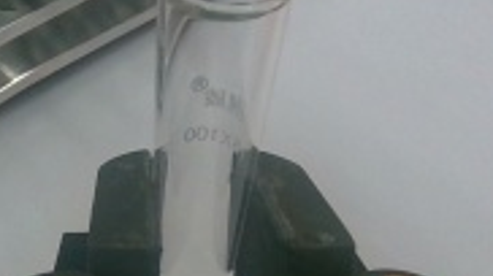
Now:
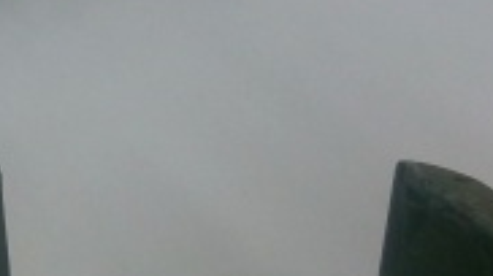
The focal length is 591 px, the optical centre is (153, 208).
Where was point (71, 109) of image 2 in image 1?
hidden
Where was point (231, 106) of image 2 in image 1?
hidden
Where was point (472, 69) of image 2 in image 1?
out of view
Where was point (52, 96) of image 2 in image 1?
hidden
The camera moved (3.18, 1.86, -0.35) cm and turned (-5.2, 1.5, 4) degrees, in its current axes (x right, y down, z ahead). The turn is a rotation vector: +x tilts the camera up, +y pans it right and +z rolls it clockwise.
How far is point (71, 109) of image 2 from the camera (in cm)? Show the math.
In image 1: hidden, so can't triangulate
Depth by eye ≈ 22.7 cm
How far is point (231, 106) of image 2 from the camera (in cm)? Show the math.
In image 1: hidden, so can't triangulate
Depth by eye ≈ 22.3 cm
